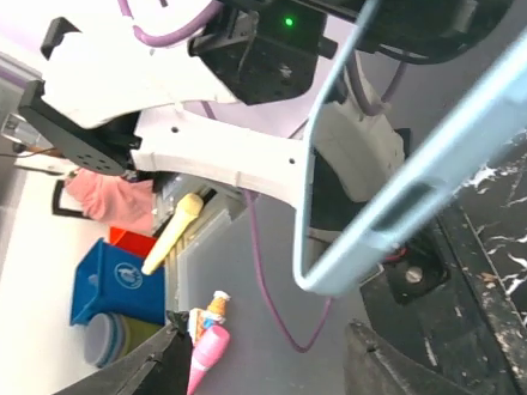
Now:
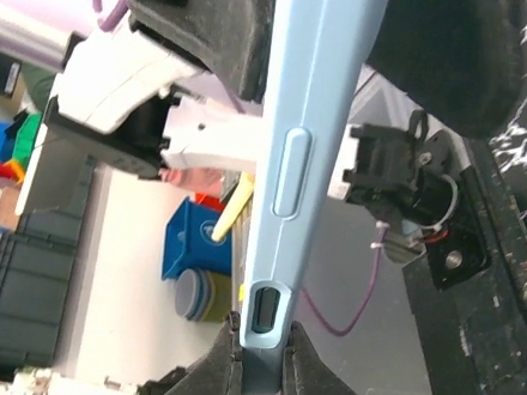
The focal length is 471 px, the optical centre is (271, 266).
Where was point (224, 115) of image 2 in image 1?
[199, 120]
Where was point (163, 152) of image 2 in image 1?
[132, 152]
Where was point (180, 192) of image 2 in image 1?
[94, 232]
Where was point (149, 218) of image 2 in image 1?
[55, 261]
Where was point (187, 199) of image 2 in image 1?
[101, 240]
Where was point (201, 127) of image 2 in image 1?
[175, 130]
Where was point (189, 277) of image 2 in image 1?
[102, 322]
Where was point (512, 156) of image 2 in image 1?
[461, 179]
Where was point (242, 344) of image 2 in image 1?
moved
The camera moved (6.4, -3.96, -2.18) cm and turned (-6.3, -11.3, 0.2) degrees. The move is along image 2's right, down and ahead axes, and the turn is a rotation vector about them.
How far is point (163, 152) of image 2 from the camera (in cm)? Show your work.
Same point in image 1: (132, 152)
Lens distortion: small
Corrected for the turn = (132, 152) rotated by (6.3, 11.3, -0.2) degrees = (225, 101)
Parallax in x = 225 - 163 = 62 px
Pixels from centre = 225 - 271 = -46 px
Depth = (focal length · move right - pixels from centre · move ahead) / parallax = (471 · 6.4 - (-46) · (-2.18)) / 62 = (3014.4 - 100.28) / 62 = 2914.12 / 62 = 47.0 cm
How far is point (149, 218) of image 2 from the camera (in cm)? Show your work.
Same point in image 1: (55, 261)
Lens distortion: small
Corrected for the turn = (55, 261) rotated by (6.3, 11.3, -0.2) degrees = (158, 211)
Parallax in x = 158 - 149 = 9 px, too small to triangulate
Depth ≈ 274.9 cm
